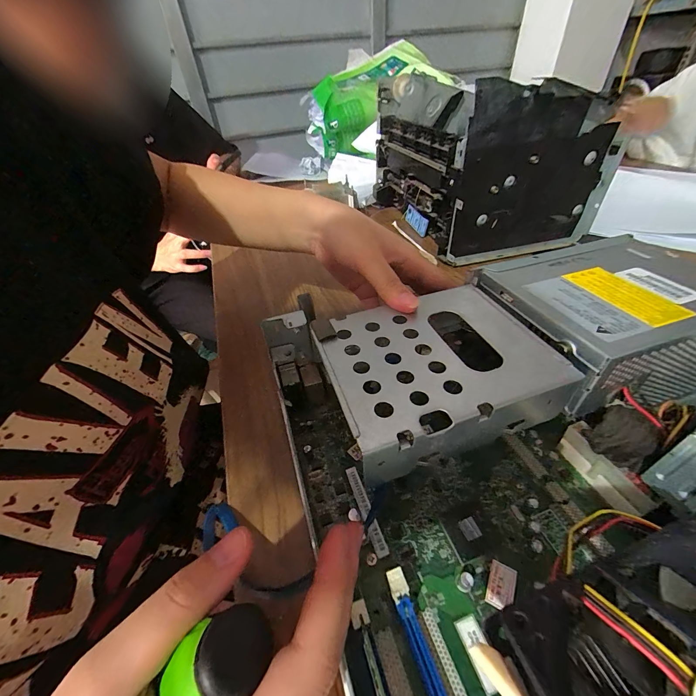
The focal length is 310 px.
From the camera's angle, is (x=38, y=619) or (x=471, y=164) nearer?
(x=38, y=619)

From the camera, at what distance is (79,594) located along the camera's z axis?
16.0 centimetres

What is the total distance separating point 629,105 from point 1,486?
0.852 metres

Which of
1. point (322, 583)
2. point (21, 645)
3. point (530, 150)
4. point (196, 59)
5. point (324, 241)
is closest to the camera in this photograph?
point (322, 583)

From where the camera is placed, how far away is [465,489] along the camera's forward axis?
0.197 metres

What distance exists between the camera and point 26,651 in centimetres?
14.2

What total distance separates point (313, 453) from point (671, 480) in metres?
0.191

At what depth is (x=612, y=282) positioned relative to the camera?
0.725 ft

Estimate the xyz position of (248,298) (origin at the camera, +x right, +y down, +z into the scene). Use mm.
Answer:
(-127, -64, 402)

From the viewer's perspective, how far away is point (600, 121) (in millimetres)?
354

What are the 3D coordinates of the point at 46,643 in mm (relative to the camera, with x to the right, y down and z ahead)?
(-143, 140, 149)

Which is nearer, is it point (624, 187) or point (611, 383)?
point (611, 383)

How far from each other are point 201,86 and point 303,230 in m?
1.430

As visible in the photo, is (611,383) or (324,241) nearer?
(611,383)

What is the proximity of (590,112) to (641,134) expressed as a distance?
342 millimetres

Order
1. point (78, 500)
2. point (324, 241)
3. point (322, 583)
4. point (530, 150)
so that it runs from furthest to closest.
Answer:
point (530, 150), point (324, 241), point (78, 500), point (322, 583)

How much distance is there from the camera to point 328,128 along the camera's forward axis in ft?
2.349

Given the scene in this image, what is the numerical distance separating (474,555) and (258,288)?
363 millimetres

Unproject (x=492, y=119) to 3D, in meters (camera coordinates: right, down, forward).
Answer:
(0.145, -0.229, 0.315)

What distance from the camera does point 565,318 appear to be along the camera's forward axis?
192mm

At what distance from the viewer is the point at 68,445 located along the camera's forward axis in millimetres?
168

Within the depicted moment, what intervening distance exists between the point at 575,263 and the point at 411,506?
215mm

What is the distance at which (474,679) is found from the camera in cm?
13.6
